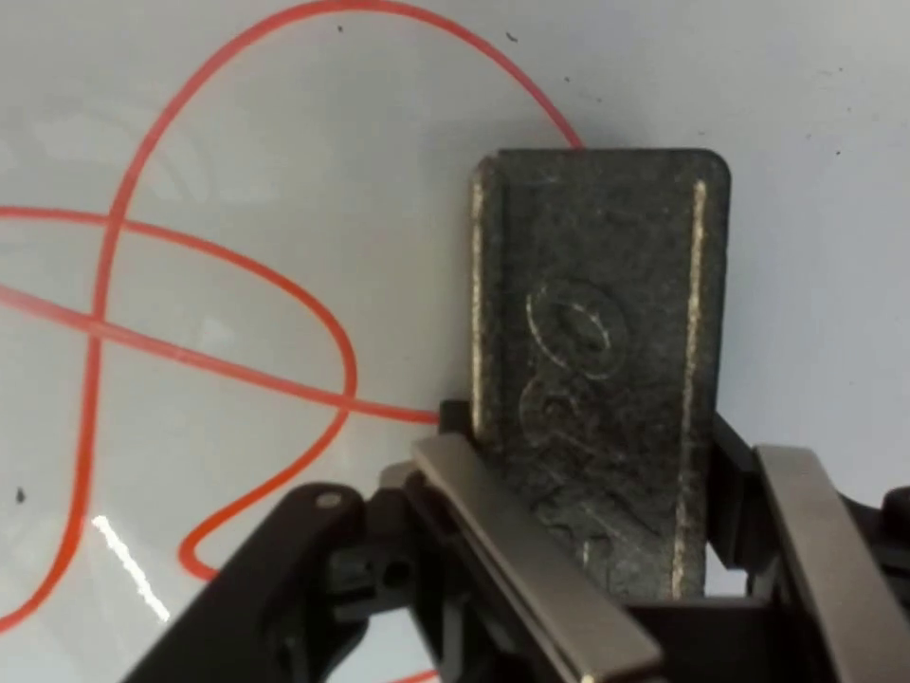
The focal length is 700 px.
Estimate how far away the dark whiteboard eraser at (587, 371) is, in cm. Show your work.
Physical size ≈ 4.8 cm
Opposite edges: (471, 370), (716, 374)
Apparent size = √((716 − 471)² + (374 − 370)²) = 245 px
Depth = focal length × physical size ÷ apparent size = 700 × 4.8 ÷ 245 = 13.7 cm
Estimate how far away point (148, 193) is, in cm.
14.6
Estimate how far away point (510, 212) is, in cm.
13.4
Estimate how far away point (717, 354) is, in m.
0.138
